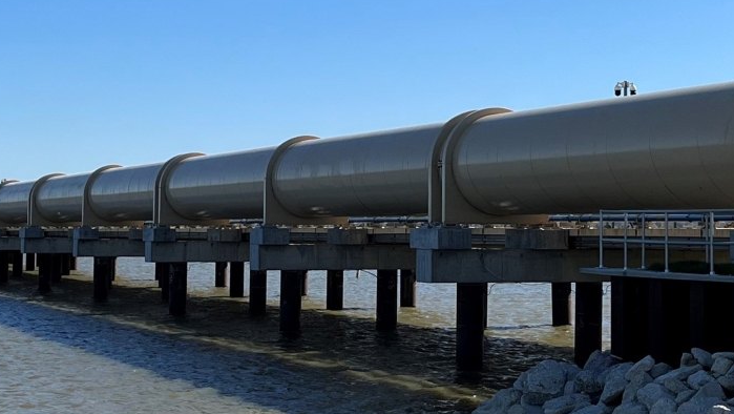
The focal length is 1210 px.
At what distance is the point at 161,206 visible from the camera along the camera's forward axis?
4150cm

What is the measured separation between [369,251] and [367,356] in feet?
12.3

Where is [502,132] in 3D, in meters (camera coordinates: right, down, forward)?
(2.75, -1.50, 24.98)

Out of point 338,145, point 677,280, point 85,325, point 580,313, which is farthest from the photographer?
point 85,325

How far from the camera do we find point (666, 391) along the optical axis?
643 inches

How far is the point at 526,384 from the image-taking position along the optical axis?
63.1 ft

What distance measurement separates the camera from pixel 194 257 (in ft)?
125

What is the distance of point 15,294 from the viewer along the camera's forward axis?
5215 centimetres

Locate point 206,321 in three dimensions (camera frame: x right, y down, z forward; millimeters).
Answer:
(-5194, 3681, 38937)

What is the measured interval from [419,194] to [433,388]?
587 cm

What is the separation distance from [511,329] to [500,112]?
12041 millimetres

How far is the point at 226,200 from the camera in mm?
36981

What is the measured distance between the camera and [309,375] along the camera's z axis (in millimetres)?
25141

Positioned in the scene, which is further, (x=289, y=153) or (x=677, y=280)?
(x=289, y=153)

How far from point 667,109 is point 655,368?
540 centimetres

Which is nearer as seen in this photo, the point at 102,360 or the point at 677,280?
the point at 677,280

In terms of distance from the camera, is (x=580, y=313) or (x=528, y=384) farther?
(x=580, y=313)

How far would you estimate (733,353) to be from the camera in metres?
16.9

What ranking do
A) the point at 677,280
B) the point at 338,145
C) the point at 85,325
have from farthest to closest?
1. the point at 85,325
2. the point at 338,145
3. the point at 677,280

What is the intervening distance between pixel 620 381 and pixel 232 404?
6.92 metres

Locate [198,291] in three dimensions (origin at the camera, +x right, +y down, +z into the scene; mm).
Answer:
(-7949, 3995, 57016)

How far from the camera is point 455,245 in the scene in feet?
83.3

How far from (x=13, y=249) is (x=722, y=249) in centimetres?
4087
